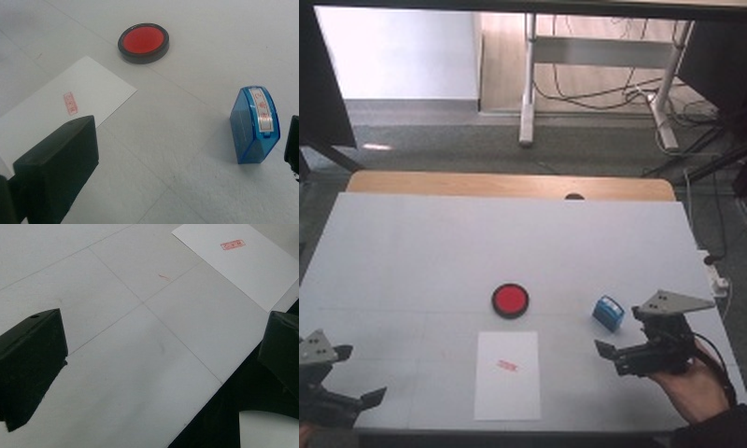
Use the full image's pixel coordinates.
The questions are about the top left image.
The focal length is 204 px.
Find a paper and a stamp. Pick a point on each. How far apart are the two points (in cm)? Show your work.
Paper: at (59, 112), depth: about 23.5 cm
Stamp: at (255, 123), depth: about 14.4 cm
Gap in the image plane: about 19.1 cm
Depth gap = 23.5 - 14.4 = 9.1 cm
Straight-line distance = sqrt(gap in the image plane^2 + depth gap^2) = sqrt(19.1^2 + 9.1^2) = 21.2 cm
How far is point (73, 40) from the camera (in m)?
0.30
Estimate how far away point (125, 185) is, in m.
0.18
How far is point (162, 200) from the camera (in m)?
0.17
